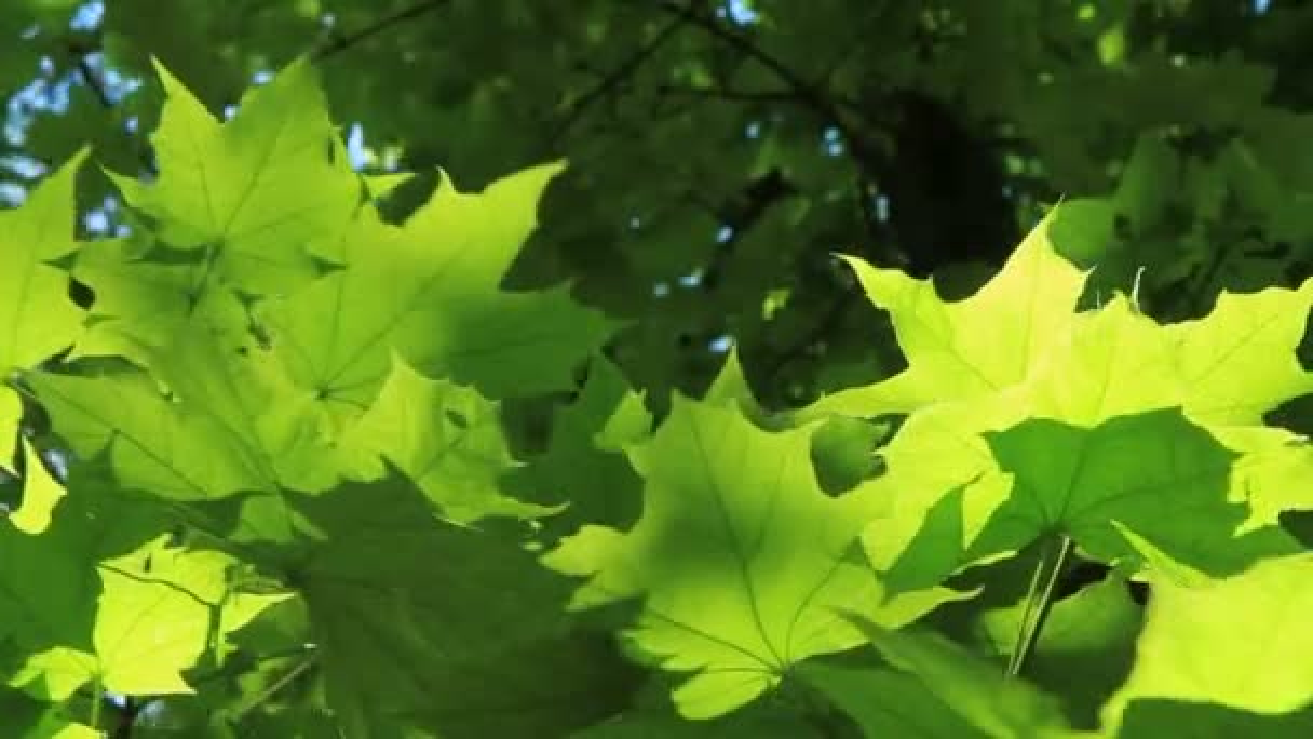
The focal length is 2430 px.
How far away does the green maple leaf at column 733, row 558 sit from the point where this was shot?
0.73 metres

